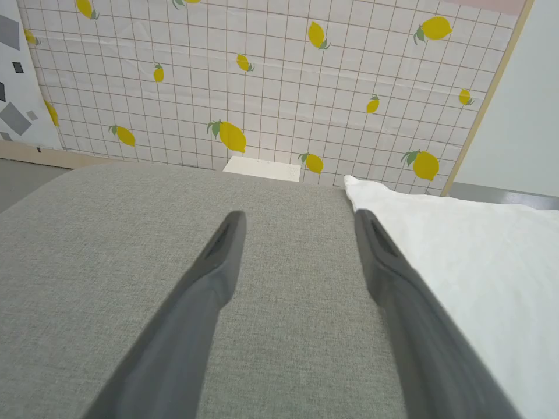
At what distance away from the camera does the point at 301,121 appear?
0.827 meters

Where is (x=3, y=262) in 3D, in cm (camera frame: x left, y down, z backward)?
(22.6, 4.4, -23.3)

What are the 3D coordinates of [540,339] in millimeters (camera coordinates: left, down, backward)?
(-193, 97, -200)

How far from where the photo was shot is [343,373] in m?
0.177

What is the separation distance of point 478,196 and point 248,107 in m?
0.942

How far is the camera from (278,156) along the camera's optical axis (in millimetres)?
899

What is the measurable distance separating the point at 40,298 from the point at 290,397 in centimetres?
18.9

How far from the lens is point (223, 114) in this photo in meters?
0.839

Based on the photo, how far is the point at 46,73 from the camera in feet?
2.696

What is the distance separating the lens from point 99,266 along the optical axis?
0.236 metres

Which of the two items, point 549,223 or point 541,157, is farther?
point 541,157

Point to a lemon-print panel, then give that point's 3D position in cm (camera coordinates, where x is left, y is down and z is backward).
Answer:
[266, 87], at (3.5, -33.9, -78.0)

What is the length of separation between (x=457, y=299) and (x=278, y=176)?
653 millimetres

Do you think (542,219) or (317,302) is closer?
(317,302)

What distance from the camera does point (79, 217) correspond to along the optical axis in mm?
291

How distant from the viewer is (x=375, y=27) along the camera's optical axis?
2.195 feet

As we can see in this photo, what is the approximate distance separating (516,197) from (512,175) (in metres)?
0.109

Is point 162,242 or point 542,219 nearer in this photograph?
point 162,242
